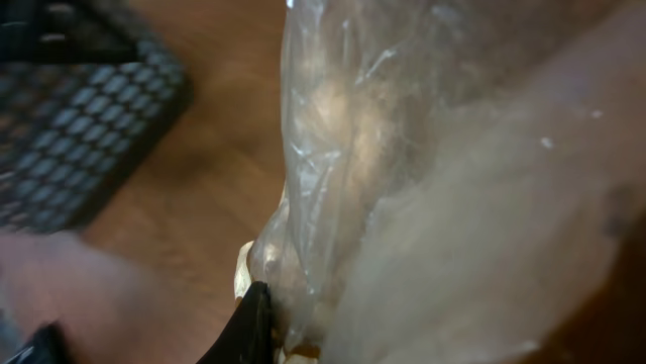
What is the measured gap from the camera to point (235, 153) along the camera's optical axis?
48.8 centimetres

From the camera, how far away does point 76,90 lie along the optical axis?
0.41m

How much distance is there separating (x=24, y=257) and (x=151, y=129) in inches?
13.15

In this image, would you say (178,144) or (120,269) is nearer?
(120,269)

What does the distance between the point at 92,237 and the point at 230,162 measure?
27.4cm

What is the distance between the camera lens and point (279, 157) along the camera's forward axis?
1.494 ft

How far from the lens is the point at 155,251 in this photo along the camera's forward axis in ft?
1.55

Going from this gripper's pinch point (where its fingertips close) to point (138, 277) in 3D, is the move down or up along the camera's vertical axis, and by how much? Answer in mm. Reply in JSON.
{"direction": "down", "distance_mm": 104}

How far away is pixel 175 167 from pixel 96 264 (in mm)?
192

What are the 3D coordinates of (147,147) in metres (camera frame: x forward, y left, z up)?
(0.546, 0.289, 0.056)

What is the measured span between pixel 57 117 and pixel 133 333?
11.67 inches

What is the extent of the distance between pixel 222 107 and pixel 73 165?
22.8 centimetres

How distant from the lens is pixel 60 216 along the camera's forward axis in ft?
1.62

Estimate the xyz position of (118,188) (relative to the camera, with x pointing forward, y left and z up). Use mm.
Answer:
(548, 340, -13)

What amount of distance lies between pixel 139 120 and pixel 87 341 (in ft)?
1.06

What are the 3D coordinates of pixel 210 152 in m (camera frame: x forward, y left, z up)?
(0.507, 0.170, 0.044)

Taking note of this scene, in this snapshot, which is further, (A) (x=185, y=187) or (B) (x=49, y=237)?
(B) (x=49, y=237)

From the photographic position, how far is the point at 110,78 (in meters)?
0.43

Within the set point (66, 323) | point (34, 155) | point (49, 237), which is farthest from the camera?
point (49, 237)

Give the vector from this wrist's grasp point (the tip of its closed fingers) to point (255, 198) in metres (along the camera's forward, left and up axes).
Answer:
(0.348, 0.087, 0.011)

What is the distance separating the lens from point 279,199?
43.0 centimetres

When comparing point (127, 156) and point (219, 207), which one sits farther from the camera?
point (127, 156)

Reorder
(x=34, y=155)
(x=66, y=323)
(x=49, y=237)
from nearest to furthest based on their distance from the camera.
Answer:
(x=34, y=155), (x=66, y=323), (x=49, y=237)

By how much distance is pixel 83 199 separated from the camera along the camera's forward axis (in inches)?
20.01

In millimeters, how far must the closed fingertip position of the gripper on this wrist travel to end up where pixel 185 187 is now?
454

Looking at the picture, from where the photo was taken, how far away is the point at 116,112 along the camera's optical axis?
1.529ft
